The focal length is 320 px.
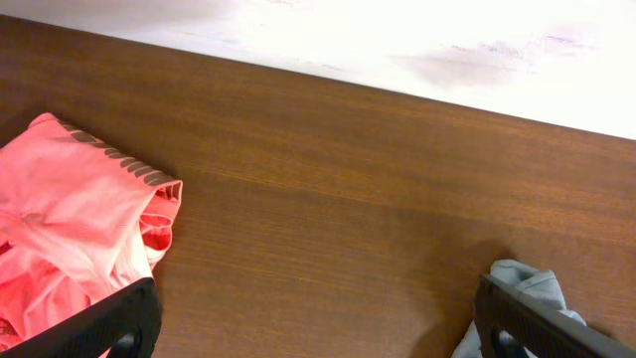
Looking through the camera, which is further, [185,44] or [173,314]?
[185,44]

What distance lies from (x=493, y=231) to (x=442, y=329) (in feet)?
0.44

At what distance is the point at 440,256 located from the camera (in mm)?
385

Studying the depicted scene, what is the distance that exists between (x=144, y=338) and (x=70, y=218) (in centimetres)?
27.1

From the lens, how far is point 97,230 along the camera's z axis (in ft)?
0.96

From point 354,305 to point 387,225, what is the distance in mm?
100

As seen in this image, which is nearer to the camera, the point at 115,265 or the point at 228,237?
the point at 115,265

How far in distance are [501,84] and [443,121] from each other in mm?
78

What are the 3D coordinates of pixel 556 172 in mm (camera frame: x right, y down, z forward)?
(315, -10, 425)

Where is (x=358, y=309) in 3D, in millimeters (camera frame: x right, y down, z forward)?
(44, 146, 363)

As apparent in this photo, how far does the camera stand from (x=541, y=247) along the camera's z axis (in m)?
0.40

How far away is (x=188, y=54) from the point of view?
0.40 metres

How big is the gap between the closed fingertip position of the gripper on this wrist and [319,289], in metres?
0.28

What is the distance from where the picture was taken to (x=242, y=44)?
365 millimetres

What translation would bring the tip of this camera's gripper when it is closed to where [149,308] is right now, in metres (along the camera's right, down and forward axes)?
(-0.047, 0.003, -0.005)

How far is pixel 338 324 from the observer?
1.173 ft

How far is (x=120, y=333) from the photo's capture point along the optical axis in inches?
3.05

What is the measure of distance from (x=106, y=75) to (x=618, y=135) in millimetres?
676

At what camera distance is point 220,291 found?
350 millimetres

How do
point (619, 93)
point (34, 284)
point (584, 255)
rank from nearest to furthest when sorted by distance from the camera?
point (34, 284) < point (619, 93) < point (584, 255)

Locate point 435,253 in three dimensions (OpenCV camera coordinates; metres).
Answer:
(0.140, 0.088, 0.385)

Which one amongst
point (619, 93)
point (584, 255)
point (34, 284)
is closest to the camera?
point (34, 284)

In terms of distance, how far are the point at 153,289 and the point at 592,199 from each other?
52.8 centimetres

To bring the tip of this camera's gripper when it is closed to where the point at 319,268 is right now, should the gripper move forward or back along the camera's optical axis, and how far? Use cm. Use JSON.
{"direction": "forward", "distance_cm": 27.2}

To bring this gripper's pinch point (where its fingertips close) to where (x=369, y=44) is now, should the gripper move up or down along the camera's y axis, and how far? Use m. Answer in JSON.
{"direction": "up", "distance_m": 0.174}

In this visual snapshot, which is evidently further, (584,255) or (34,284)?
(584,255)

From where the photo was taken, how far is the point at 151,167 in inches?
13.48
